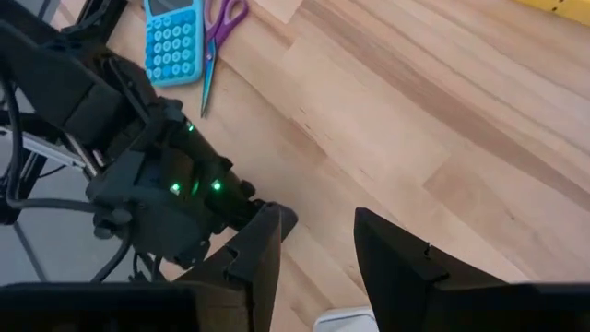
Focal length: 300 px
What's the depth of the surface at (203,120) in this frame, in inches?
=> Around 18.2 in.
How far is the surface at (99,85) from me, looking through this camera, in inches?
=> Looks like 9.0 in.
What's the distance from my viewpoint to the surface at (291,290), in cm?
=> Roughly 39.0 cm.
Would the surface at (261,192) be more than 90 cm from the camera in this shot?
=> No
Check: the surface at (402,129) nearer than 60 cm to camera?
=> Yes
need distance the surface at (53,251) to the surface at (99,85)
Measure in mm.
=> About 651 mm apart.
